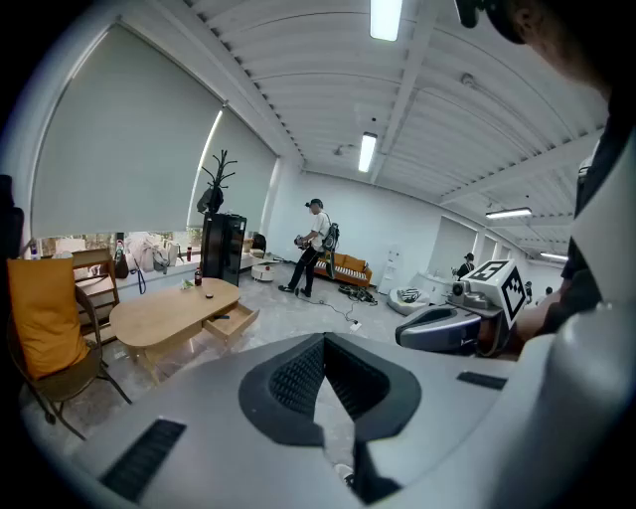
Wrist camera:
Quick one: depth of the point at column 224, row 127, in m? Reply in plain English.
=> The distance from the camera to the point at column 224, row 127 is 1.51 meters.
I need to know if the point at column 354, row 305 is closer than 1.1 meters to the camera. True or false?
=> False.
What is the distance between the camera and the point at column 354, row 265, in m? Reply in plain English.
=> The distance from the camera to the point at column 354, row 265 comes out to 3.76 meters.
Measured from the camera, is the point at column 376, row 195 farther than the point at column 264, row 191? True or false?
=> True.
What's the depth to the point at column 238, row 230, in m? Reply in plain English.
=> The z-distance from the camera to the point at column 238, row 230 is 1.81 meters.
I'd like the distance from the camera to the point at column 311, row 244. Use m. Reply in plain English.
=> The point at column 311, row 244 lies at roughly 2.37 meters from the camera.
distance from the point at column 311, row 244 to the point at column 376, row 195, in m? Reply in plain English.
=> The 3D distance between the point at column 311, row 244 and the point at column 376, row 195 comes to 2.45 meters.
